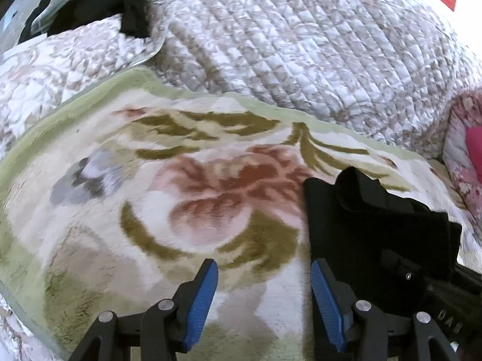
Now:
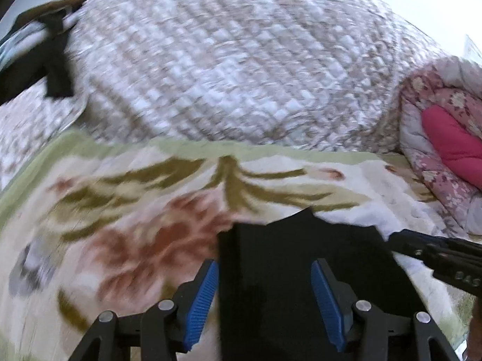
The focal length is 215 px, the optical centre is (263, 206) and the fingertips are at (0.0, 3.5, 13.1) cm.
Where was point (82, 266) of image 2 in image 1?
[156, 185]
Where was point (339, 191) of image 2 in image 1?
[395, 176]
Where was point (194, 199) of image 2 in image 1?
[275, 150]
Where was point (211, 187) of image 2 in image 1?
[289, 144]
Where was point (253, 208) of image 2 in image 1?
[326, 171]
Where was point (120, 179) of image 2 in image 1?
[200, 117]
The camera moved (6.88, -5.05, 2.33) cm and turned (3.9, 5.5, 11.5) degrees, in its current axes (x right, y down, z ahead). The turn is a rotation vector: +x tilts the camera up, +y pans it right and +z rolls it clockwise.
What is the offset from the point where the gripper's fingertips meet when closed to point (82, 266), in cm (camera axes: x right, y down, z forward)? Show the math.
In image 1: (156, 185)
Lens distortion: too large to triangulate
Depth ≈ 16.7 cm
Right of the camera ≈ -19.8 cm
Down from the camera ≈ 6.6 cm
From the fingertips = (right, down, depth) − fingertips = (-19.8, 6.6, 16.7) − (0.0, 3.5, 13.1) = (-19.8, 3.1, 3.6) cm
Would closing now pinch that exact spot? no
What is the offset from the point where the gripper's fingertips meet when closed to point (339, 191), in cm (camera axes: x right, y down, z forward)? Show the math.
In image 1: (395, 176)
Lens distortion: too large to triangulate
Depth ≈ 33.5 cm
Right of the camera ≈ 12.5 cm
Down from the camera ≈ -2.6 cm
From the fingertips = (right, down, depth) − fingertips = (12.5, -2.6, 33.5) − (0.0, 3.5, 13.1) = (12.5, -6.1, 20.4) cm
Would closing now pinch that exact spot? no
